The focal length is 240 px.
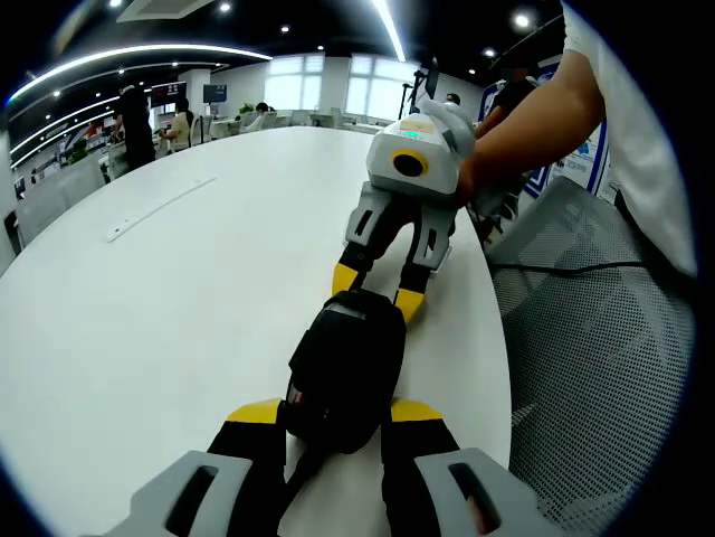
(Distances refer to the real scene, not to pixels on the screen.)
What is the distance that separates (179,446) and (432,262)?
0.241 metres

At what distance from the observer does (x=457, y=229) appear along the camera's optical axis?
0.394m

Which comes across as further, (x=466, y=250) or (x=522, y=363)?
(x=466, y=250)

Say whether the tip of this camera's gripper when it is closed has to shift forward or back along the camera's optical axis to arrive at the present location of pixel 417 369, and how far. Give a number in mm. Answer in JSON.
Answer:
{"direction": "forward", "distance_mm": 63}

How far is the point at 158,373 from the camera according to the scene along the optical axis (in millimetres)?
137

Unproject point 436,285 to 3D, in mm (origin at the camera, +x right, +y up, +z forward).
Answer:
(106, -2, 263)

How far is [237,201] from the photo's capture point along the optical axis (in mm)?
367

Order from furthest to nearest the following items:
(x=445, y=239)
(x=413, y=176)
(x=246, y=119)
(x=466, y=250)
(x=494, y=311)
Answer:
(x=246, y=119), (x=466, y=250), (x=494, y=311), (x=445, y=239), (x=413, y=176)

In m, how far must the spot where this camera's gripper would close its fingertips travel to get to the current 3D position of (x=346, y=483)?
0.066

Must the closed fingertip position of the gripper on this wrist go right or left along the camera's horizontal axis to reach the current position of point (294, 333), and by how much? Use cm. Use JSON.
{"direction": "left", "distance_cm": 4.6}

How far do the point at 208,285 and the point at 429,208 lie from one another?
22.9 centimetres

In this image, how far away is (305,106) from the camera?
4.416m

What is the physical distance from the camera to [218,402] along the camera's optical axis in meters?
0.136

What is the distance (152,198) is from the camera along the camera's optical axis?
1.219ft

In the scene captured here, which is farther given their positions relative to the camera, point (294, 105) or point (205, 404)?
point (294, 105)

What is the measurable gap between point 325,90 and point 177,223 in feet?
19.095

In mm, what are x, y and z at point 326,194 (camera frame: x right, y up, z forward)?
(-35, 171, 427)

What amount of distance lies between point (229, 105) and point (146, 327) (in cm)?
619.4

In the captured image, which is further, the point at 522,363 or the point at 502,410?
the point at 522,363

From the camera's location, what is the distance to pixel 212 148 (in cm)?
78.2

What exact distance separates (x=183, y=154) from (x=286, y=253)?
35.39 inches

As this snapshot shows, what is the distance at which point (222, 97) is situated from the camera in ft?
8.320

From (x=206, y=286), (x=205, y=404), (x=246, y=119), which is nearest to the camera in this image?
(x=205, y=404)

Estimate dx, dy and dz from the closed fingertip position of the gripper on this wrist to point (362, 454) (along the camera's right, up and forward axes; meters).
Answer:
(0.008, -0.052, 0.009)

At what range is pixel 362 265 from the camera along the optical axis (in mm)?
199

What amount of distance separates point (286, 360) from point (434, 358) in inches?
4.86

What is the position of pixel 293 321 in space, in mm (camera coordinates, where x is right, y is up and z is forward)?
(-45, -32, 200)
